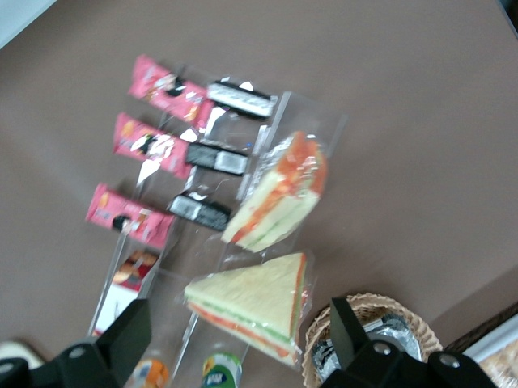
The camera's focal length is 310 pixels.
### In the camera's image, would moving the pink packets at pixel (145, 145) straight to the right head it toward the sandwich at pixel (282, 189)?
yes

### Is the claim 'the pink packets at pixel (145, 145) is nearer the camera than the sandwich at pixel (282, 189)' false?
yes

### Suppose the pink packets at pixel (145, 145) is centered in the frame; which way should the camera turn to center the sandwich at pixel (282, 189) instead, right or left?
right

